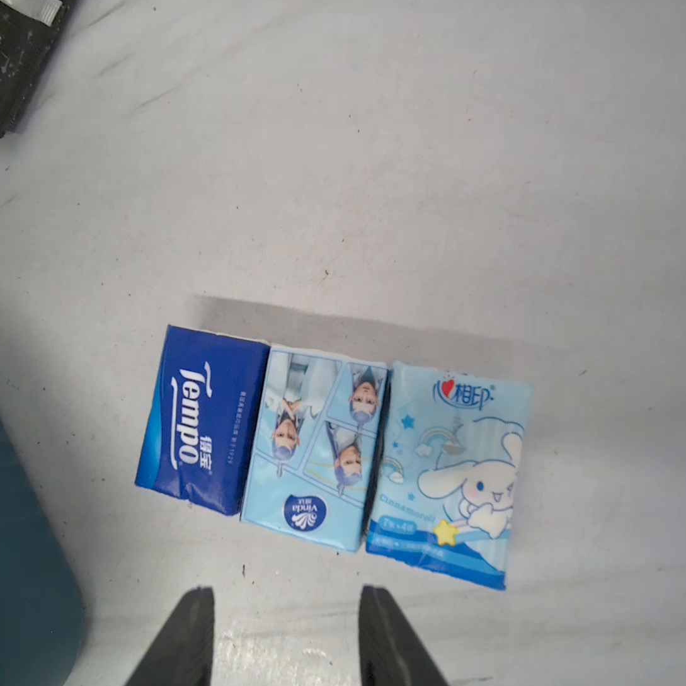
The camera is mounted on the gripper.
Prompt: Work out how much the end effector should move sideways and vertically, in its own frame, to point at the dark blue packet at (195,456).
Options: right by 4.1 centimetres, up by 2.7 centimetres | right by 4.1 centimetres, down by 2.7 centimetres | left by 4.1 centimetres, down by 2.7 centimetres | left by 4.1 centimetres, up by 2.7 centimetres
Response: left by 4.1 centimetres, down by 2.7 centimetres

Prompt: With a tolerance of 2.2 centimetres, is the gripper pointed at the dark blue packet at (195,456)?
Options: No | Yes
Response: No

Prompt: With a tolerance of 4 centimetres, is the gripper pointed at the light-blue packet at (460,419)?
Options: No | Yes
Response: No

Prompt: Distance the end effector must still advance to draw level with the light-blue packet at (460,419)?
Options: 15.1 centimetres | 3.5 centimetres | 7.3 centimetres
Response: 7.3 centimetres

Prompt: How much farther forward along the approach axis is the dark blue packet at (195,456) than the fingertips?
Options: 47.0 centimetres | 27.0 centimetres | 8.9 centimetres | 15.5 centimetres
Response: 8.9 centimetres

